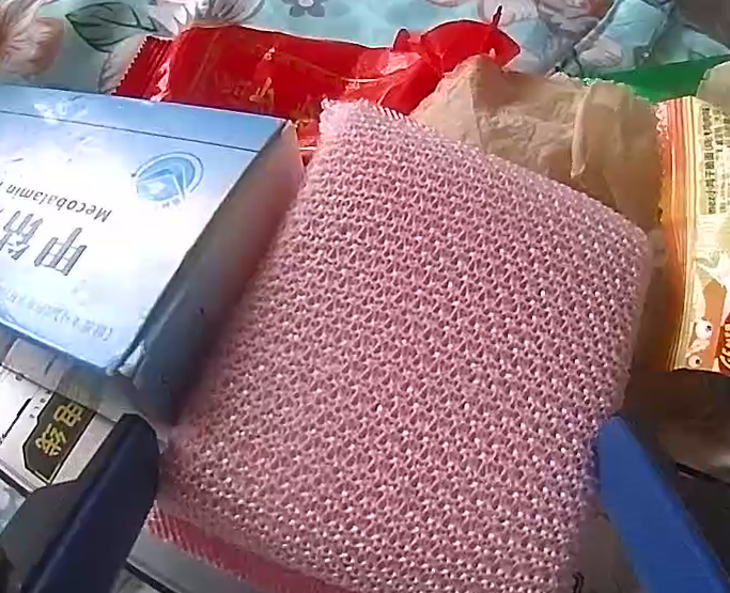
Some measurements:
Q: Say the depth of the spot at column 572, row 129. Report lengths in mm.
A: Roughly 154mm from the viewpoint.
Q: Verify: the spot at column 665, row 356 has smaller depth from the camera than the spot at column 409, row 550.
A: Nope
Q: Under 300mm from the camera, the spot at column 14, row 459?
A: Yep
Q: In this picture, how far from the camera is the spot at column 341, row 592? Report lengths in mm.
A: The depth is 106mm.
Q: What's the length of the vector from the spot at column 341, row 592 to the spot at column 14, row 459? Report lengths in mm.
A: Estimated: 86mm.
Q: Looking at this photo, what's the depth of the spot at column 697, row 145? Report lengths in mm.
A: Approximately 152mm.
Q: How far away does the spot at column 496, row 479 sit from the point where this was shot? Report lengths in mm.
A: Looks like 108mm.
